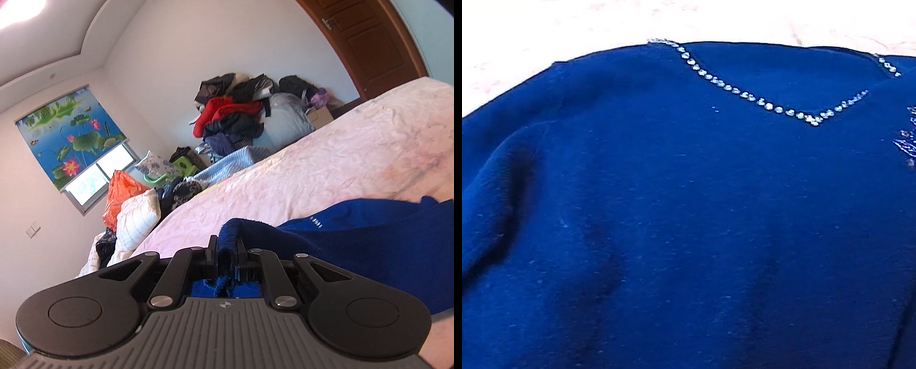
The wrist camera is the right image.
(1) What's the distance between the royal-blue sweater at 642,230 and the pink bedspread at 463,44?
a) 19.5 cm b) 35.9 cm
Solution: b)
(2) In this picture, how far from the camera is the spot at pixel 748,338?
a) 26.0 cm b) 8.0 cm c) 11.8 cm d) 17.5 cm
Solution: d)
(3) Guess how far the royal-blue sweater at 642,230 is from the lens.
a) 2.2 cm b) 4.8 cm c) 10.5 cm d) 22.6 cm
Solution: d)
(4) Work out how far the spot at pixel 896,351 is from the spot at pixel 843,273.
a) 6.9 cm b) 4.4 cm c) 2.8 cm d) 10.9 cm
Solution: b)
